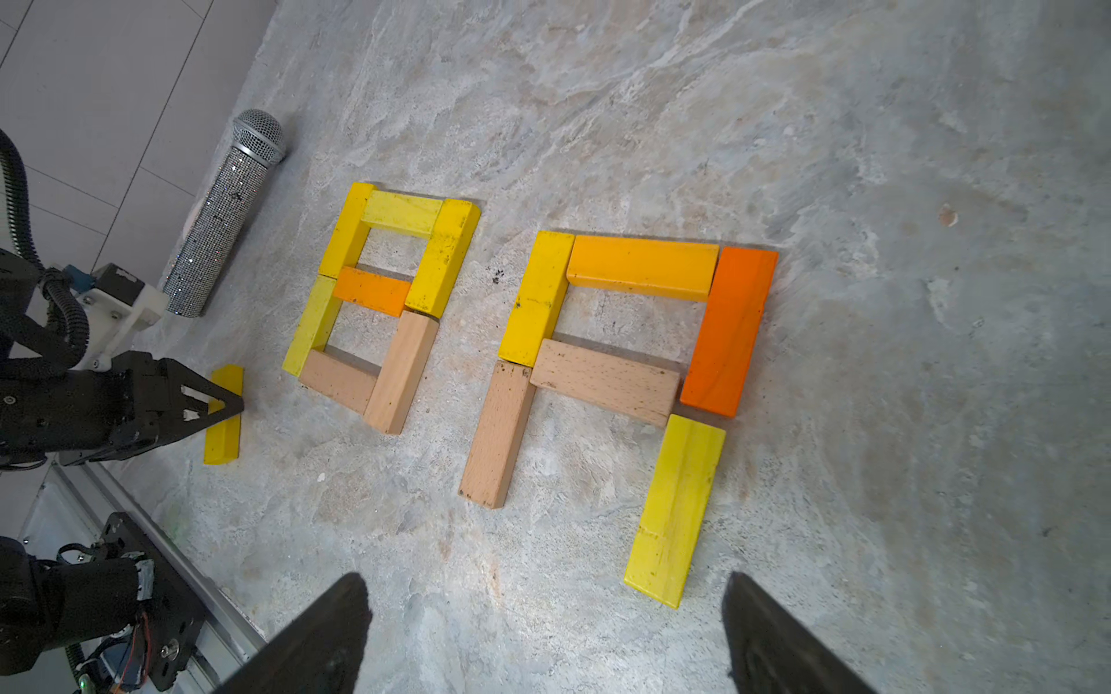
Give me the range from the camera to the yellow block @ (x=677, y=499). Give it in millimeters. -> 211 millimeters
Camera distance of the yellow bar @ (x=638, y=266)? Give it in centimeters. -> 24.9 centimeters
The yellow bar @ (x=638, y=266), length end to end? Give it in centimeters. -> 9.2 centimeters
